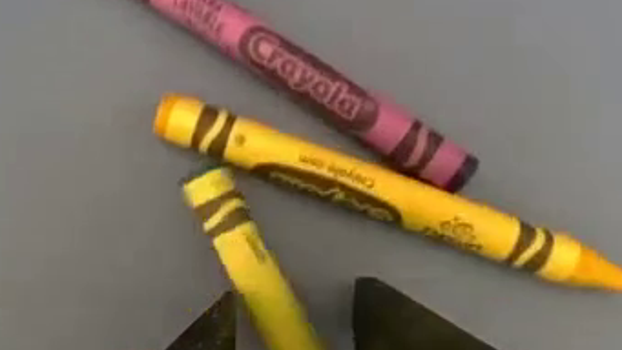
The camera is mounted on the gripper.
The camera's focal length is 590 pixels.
How far away does the thin yellow wax crayon at (274, 308) sit from the point where this was shot in meters?

0.103

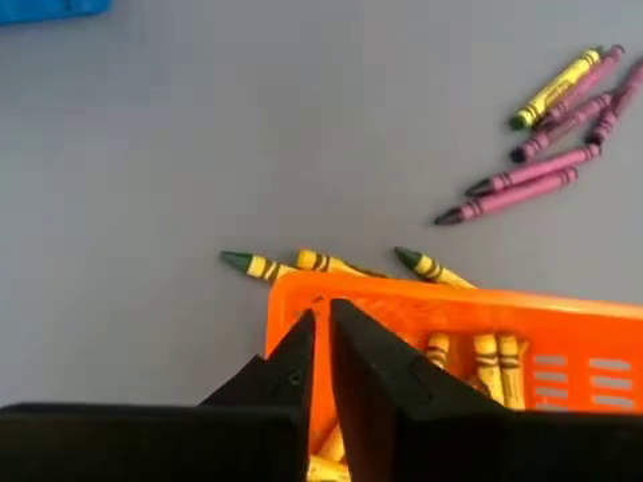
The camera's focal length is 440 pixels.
How far away does the grey table at (91, 188) sit from the point where this was shot in meters?

0.170

